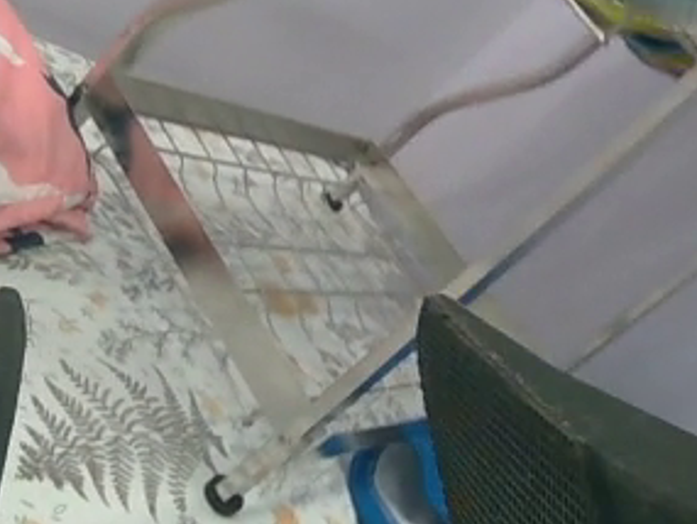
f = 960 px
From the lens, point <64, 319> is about 21.3 inches away.
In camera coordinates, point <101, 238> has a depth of 24.5 inches.
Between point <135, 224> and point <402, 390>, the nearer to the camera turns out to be point <135, 224>.
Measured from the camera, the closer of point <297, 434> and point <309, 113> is point <297, 434>.
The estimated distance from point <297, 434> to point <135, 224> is 9.0 inches.
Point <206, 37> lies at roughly 34.0 inches from the camera.
